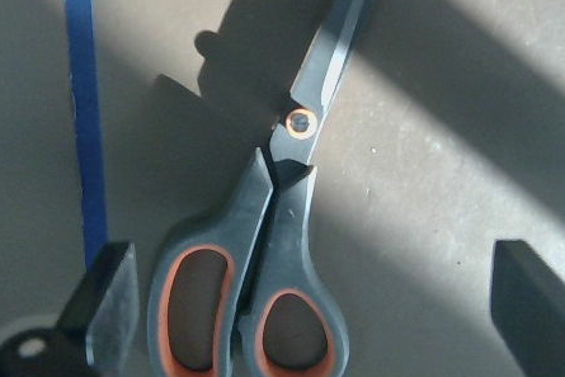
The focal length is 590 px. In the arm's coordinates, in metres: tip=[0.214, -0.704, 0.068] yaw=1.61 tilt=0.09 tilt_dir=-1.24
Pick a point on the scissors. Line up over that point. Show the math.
Scissors: pixel (255, 239)
Going straight down, the gripper lands at: (318, 187)
Error right in the picture ~ -0.022 m
Error up in the picture ~ -0.018 m
Picture right, in the arm's axes = (cos(yaw), sin(yaw)) = (cos(1.61), sin(1.61)) = (-0.039, 0.999)
Picture up, in the arm's axes = (-sin(yaw), cos(yaw)) = (-0.999, -0.039)
Move = error right * picture right + error up * picture up = -0.022 * (-0.039, 0.999) + (-0.018) * (-0.999, -0.039) = (0.019, -0.021) m
Goal = tip + move = (0.214, -0.704) + (0.019, -0.021) = (0.233, -0.725) m
Length of the move = sqrt(0.019**2 + (-0.021)**2) = 0.028 m
Already lined up (within 0.02 m)? 0.028 >= 0.02, so no
